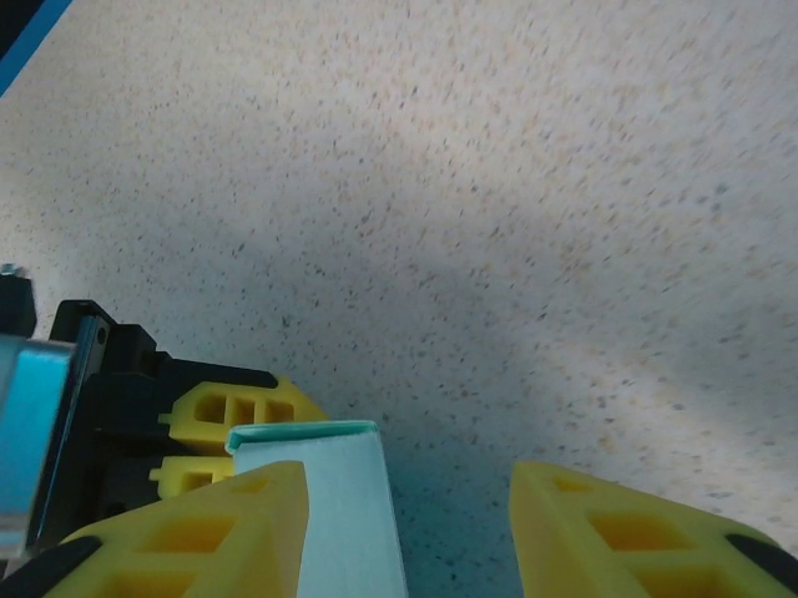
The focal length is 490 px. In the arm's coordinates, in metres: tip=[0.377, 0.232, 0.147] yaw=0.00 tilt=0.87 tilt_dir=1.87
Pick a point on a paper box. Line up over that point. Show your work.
Paper box: pixel (327, 498)
Where the gripper would land: (509, 485)
Gap right in the image ≈ -0.032 m
Gap up in the image ≈ -0.003 m
Image right, in the arm's axes = (cos(yaw), sin(yaw)) = (cos(0.00), sin(0.00)) = (1.000, 0.000)
Image up, in the arm's axes = (-sin(yaw), cos(yaw)) = (0.000, 1.000)
Move = gap right × image right + gap up × image up = -0.032 × (1.000, 0.000) + (-0.003) × (0.000, 1.000) = (-0.032, -0.003) m
New position = tip + move = (0.377, 0.232) + (-0.032, -0.003) = (0.345, 0.229) m
Distance to move = √((-0.032)² + (-0.003)²) = 0.032 m
Lined up to begin with (within 0.02 m)? 0.032 ≥ 0.02, so no
